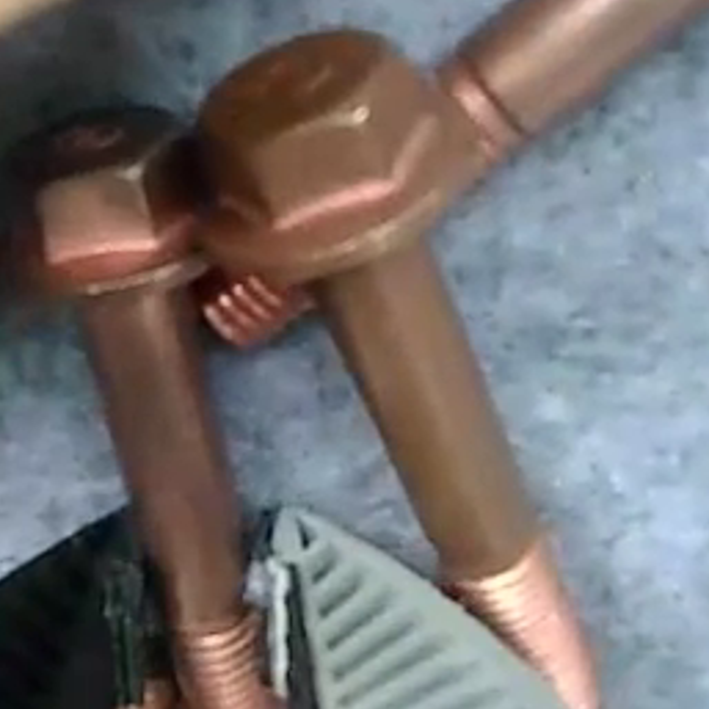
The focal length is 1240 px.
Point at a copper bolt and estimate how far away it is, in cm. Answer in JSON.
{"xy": [103, 235], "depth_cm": 10.0}
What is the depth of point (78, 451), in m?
0.123
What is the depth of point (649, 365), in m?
0.114
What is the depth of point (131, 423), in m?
0.109
